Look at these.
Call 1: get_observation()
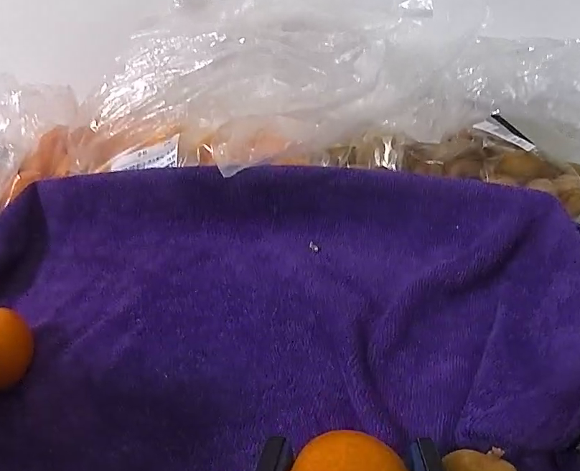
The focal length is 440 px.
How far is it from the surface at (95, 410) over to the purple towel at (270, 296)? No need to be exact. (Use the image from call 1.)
About 9cm.
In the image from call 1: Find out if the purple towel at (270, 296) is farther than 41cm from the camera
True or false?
False.
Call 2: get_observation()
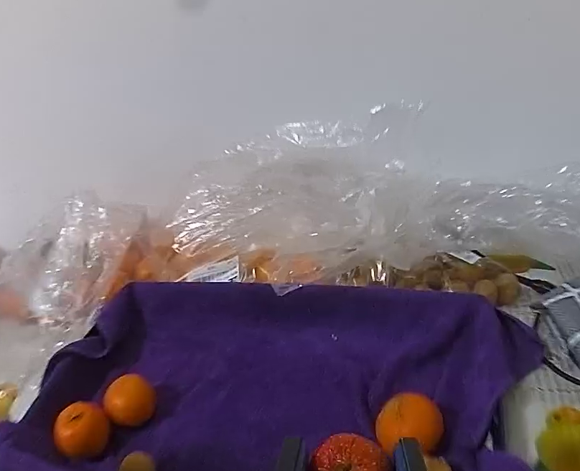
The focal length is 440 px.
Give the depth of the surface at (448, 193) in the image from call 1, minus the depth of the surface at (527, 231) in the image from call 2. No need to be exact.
-10cm.
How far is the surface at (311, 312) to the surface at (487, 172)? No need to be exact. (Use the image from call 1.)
About 13cm.
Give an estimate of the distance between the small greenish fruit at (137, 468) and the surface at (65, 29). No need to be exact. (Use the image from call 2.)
About 48cm.
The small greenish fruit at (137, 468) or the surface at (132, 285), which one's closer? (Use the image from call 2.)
The small greenish fruit at (137, 468).
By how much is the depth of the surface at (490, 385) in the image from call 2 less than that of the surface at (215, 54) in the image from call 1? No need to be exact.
5cm.
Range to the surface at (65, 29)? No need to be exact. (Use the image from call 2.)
About 44cm.
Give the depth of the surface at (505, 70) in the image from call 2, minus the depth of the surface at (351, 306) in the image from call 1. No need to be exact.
18cm.
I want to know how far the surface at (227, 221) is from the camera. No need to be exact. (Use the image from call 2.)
About 42cm.
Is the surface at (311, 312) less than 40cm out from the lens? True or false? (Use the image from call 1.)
True.
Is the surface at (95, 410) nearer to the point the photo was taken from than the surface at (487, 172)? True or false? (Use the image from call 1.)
True.
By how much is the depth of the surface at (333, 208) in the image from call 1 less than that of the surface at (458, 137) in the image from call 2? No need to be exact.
18cm.
